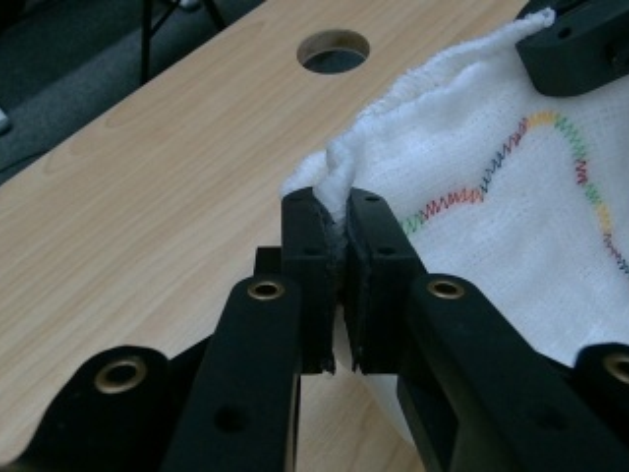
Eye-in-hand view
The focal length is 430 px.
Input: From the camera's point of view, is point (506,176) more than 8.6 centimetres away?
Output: Yes
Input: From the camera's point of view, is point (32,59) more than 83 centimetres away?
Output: Yes
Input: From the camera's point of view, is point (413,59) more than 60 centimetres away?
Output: No
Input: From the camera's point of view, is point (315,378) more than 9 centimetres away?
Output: Yes
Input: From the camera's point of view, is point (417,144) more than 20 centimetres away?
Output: No
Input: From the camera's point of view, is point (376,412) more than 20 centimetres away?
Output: No
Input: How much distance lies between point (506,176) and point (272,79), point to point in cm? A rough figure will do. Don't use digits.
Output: Nineteen centimetres
